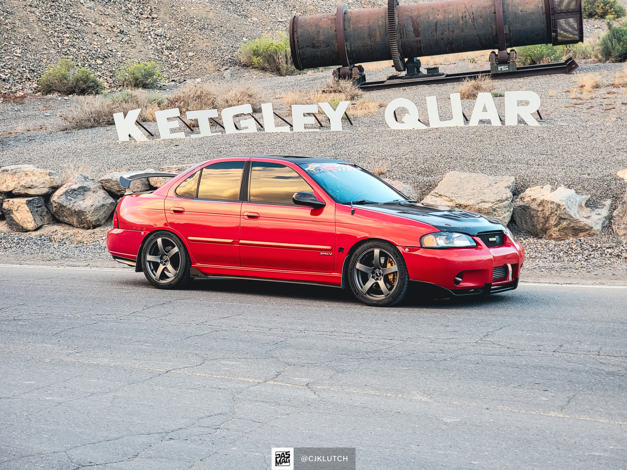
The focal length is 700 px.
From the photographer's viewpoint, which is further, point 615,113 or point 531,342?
point 615,113

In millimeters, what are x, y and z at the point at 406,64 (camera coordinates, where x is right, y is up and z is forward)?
(3628, 6623, 27125)

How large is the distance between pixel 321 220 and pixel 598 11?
68.2 m

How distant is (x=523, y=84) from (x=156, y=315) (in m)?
21.5

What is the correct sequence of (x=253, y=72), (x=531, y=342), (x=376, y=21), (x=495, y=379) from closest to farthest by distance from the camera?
(x=495, y=379), (x=531, y=342), (x=376, y=21), (x=253, y=72)

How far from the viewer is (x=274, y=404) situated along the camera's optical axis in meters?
4.57

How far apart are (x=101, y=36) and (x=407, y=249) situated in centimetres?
4676

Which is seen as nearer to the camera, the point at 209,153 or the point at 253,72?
the point at 209,153

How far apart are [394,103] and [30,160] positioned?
10628 mm

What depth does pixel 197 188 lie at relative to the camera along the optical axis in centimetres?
874

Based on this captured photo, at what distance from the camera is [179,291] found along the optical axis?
28.8 ft

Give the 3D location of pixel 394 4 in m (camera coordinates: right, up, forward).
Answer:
(2.91, 8.28, 25.05)

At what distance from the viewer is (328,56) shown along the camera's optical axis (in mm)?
26688

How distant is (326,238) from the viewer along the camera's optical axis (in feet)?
25.3

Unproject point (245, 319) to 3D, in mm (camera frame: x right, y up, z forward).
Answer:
(-699, -861, 7145)

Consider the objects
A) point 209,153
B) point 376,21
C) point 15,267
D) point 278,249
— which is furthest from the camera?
point 376,21

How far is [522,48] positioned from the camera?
111 ft

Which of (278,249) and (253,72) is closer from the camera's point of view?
(278,249)

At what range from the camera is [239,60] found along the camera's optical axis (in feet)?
159

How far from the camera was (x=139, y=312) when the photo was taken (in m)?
7.57

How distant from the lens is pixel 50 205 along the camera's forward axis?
14.5 metres

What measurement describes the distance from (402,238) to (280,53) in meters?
39.1

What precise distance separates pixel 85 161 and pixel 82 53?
98.9 feet
